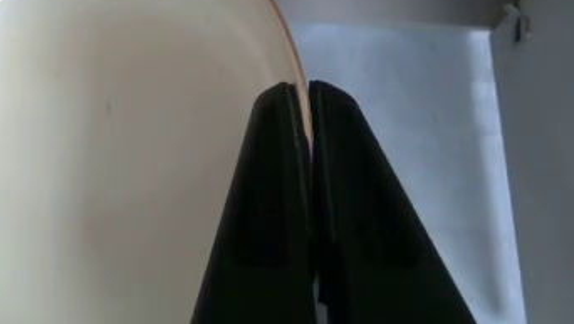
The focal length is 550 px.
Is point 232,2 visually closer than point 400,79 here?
Yes

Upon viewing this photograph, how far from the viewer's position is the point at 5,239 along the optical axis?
0.186 meters

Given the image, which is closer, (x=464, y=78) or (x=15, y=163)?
(x=15, y=163)

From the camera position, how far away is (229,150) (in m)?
0.173

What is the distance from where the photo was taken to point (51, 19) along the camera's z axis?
18.6 centimetres

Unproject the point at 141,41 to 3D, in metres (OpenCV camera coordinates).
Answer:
(-0.049, -0.041, 0.181)

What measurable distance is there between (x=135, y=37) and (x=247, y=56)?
42 mm

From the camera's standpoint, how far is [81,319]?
0.181 meters

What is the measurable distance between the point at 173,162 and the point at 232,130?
0.024 m

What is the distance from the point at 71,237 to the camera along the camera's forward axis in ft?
0.611

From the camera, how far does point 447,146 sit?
0.745 meters

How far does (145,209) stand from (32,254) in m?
0.042

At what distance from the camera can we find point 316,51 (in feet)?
2.466

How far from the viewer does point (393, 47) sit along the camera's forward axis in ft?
2.431

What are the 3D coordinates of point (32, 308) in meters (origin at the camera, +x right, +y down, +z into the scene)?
(-0.084, 0.048, 0.182)

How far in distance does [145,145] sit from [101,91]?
2.5 centimetres

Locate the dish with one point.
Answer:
(47, 150)
